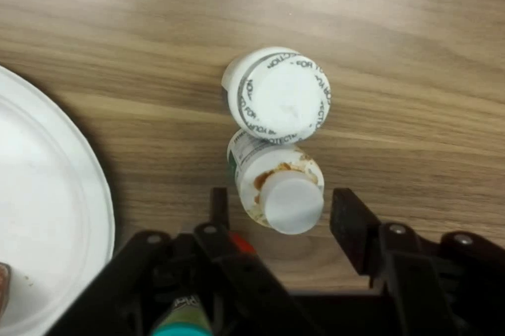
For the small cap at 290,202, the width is 3 centimeters.
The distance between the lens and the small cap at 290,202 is 16 centimeters.
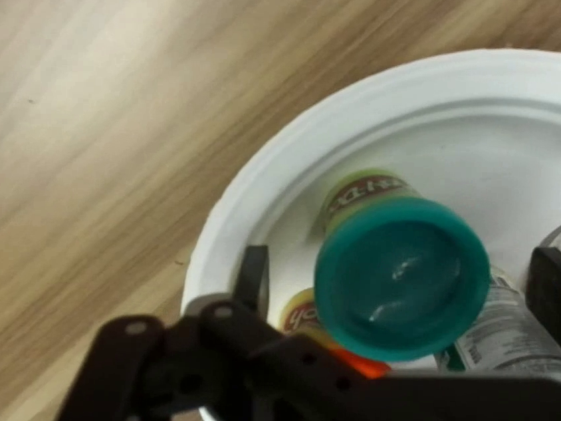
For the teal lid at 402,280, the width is 5 centimeters.
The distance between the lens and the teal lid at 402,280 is 14 centimeters.
